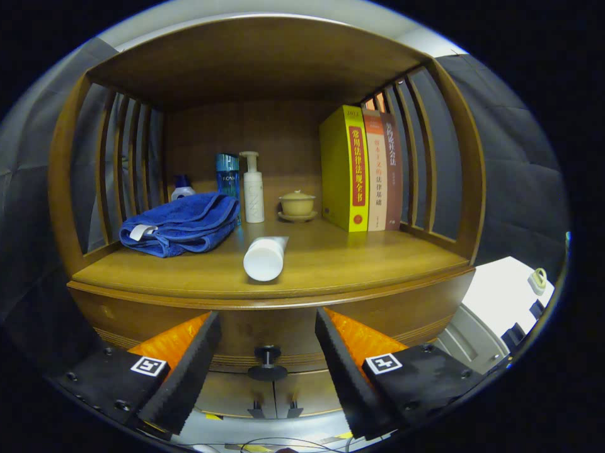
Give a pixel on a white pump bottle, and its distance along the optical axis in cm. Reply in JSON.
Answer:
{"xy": [253, 187], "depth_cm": 45.5}

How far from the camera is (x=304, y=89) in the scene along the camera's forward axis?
41.4cm

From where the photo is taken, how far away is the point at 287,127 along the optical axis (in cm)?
48.9

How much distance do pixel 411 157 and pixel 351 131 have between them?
12.7cm

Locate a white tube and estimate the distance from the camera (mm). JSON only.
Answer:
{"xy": [264, 256], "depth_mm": 176}

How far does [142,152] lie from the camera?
33.0 centimetres

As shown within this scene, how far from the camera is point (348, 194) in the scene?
1.228 feet

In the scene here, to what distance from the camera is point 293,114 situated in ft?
1.59

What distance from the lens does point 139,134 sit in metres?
0.32

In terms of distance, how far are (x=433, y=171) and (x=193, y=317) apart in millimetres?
408

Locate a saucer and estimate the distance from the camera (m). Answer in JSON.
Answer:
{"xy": [297, 218], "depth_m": 0.442}

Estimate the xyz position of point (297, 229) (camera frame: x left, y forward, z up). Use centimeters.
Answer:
(1.0, 39.5, -0.7)

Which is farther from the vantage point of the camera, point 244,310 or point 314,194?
point 314,194

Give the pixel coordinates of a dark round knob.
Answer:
(267,363)

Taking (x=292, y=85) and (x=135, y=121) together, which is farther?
(x=292, y=85)

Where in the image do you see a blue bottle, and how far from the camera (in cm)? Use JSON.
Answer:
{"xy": [228, 175], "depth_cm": 42.2}

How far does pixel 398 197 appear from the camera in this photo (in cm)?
38.6

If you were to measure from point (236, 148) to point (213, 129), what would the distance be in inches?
3.64

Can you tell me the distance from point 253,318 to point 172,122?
611 mm

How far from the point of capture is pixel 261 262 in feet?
0.58

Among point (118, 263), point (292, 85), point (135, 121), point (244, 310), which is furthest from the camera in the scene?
point (292, 85)

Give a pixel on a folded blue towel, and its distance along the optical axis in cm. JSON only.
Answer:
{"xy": [181, 223], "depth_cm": 25.5}

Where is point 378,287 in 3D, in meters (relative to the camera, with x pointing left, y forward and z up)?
(-0.078, 0.188, -0.067)
